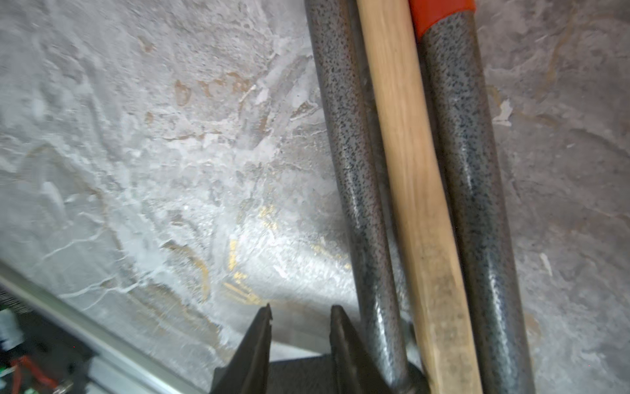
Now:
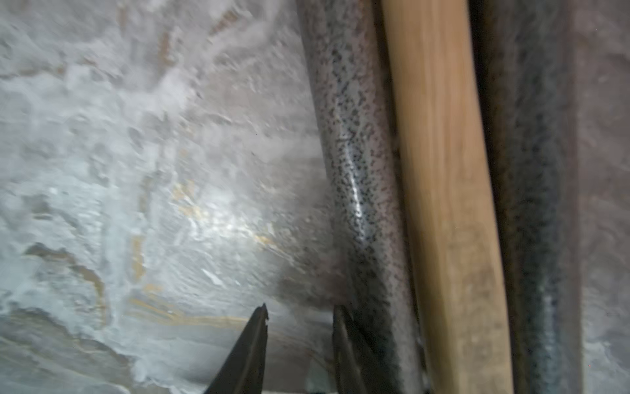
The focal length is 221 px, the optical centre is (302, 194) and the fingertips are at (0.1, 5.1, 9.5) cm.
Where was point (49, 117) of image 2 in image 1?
[190, 163]
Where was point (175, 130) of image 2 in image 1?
[265, 173]
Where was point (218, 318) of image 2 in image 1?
[281, 302]
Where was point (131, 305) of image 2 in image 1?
[224, 287]
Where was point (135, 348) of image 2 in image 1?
[222, 319]
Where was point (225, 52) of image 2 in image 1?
[300, 127]
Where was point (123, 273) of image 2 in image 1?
[221, 264]
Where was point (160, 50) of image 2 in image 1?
[260, 125]
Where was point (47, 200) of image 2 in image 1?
[182, 213]
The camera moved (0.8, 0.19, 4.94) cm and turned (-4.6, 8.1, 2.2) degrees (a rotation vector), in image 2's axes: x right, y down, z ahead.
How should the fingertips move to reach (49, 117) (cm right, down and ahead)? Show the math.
Same point in image 1: (190, 163)
Lens distortion: small
With the camera's turn undone = (190, 163) rotated by (4.6, -8.1, -2.2) degrees = (144, 146)
Parallax in x = 144 − 49 = 95 px
Pixels from centre = 144 − 302 = -158 px
Depth = (focal length × move right − pixels from centre × move ahead) ÷ parallax = (221 × 0.8 − (-158) × 4.94) ÷ 95 = (176.8 − (-780.52)) ÷ 95 = 957.32 ÷ 95 = 10.1 cm
Right of the camera ≈ -11.6 cm
Down from the camera ≈ -3.3 cm
Offset = (right, down, depth) − fingertips = (-11.6, -3.3, 10.1) − (0.1, 5.1, 9.5) = (-11.7, -8.4, 0.6) cm
Would the fingertips close on that exact spot? no
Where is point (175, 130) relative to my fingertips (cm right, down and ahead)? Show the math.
Same point in image 1: (265, 173)
Lens distortion: small
With the camera's turn undone = (265, 173) rotated by (4.6, -8.1, -2.2) degrees = (230, 156)
Parallax in x = 230 − 175 = 55 px
Pixels from centre = 230 − 302 = -72 px
Depth = (focal length × move right − pixels from centre × move ahead) ÷ parallax = (221 × 0.8 − (-72) × 4.94) ÷ 55 = (176.8 − (-355.68)) ÷ 55 = 532.48 ÷ 55 = 9.7 cm
Right of the camera ≈ -5.6 cm
Down from the camera ≈ -2.6 cm
Offset = (right, down, depth) − fingertips = (-5.6, -2.6, 9.7) − (0.1, 5.1, 9.5) = (-5.7, -7.7, 0.2) cm
Would the fingertips close on that exact spot? no
